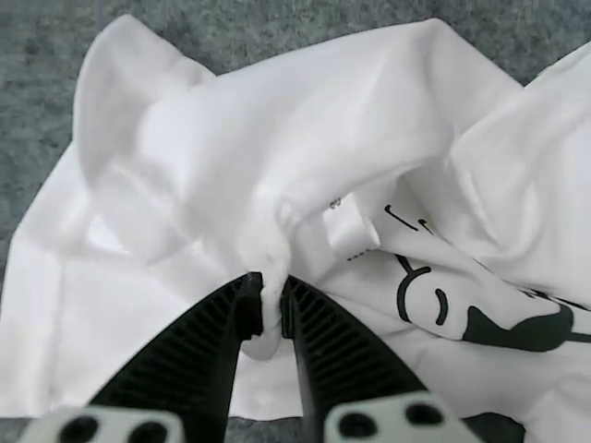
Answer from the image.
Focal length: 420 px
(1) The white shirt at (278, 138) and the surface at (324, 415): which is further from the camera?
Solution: white shirt at (278, 138)
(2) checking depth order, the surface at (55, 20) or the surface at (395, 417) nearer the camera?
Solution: surface at (395, 417)
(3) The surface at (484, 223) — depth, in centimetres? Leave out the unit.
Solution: 14.8
